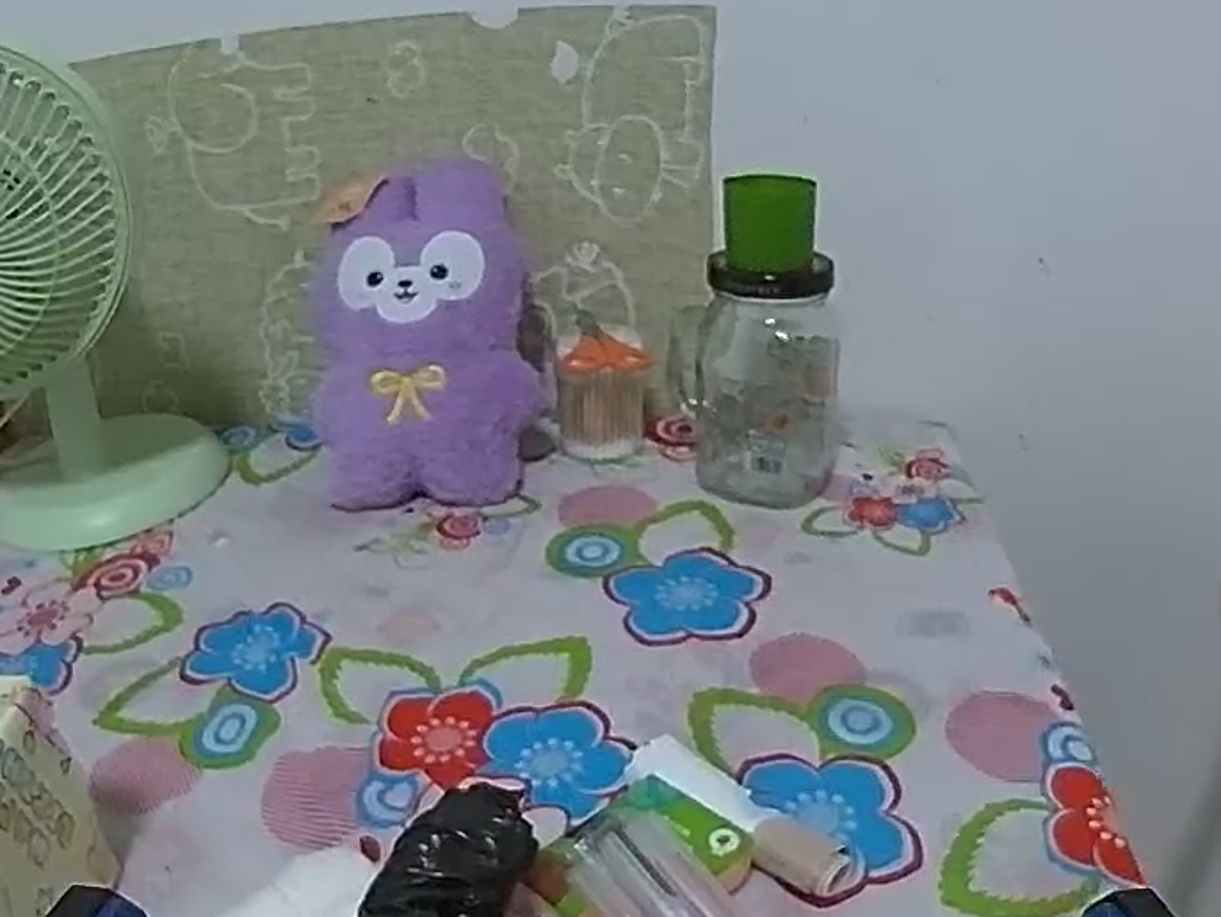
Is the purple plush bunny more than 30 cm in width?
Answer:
Nope.
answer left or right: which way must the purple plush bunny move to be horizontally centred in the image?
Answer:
Right.
